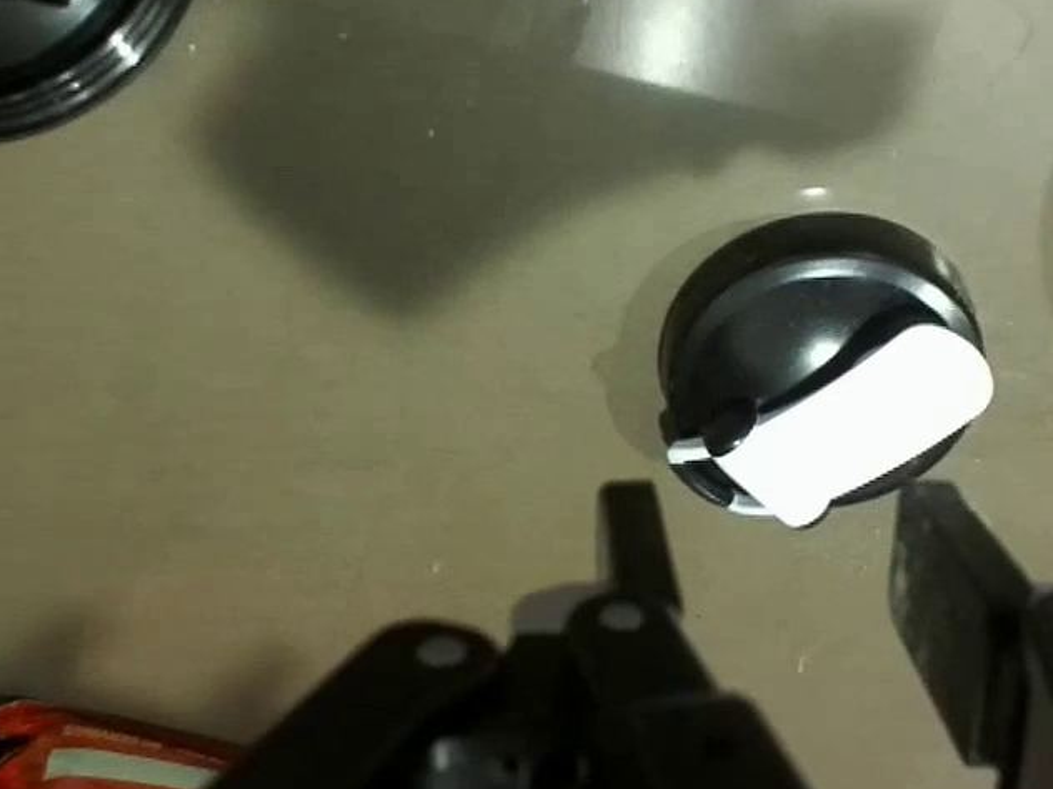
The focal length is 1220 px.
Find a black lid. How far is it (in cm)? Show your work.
Pixel: (822, 282)
Edge pixels: (659, 371), (943, 256)
Apparent size = √((943 - 659)² + (371 - 256)²) = 306 px
True size ≈ 8.8 cm
Distance from the camera = focal length · true size / apparent size = 1220 · 8.8 / 306 = 35.1 cm
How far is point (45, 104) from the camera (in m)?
0.306
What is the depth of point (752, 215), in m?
0.352
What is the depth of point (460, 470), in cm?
41.4
